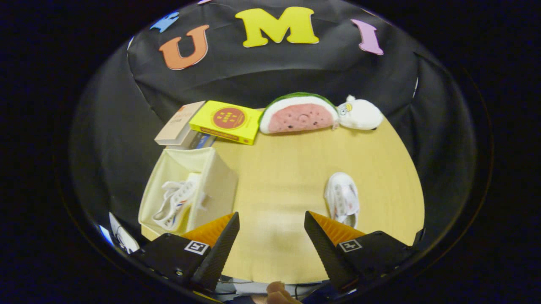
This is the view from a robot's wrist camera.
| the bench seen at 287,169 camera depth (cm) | 41.8 |
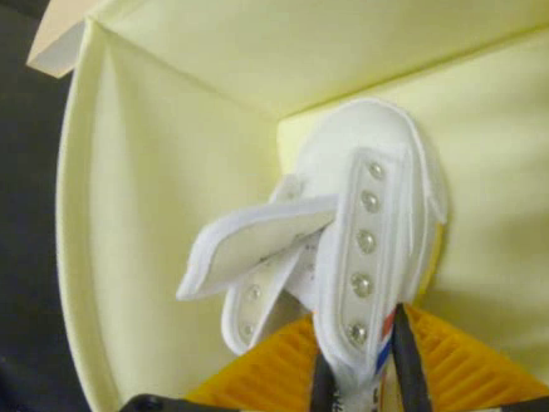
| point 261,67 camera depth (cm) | 16.8 |
